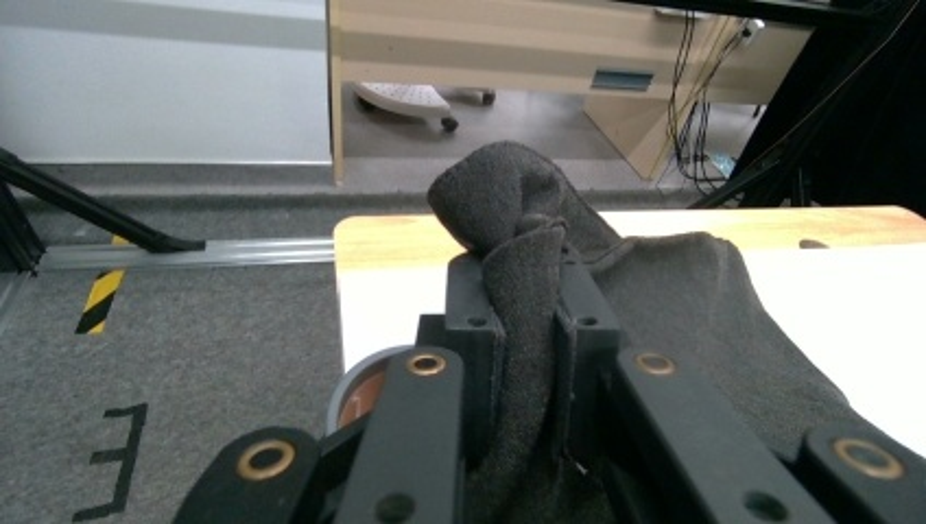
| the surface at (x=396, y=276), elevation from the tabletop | 0.000 meters. |
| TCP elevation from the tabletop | 0.181 meters. |
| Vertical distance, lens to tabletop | 0.254 meters. |
